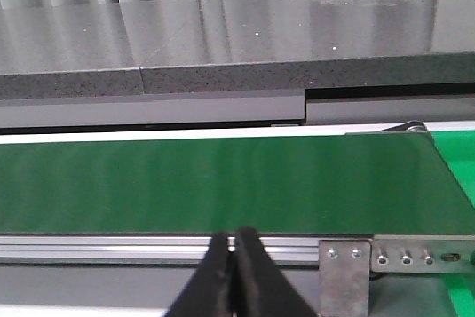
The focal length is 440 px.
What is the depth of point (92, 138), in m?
0.63
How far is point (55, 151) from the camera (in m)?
0.44
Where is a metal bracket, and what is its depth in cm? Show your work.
Location: (344, 258)
Edge pixels: (320, 278), (368, 278)
Span in the image = 368 - 320 = 48 px
True span: about 3.2 cm
Distance = focal length * true span / span in the image = 440 * 3.2 / 48 = 29.3 cm
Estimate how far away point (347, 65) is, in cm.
55.5
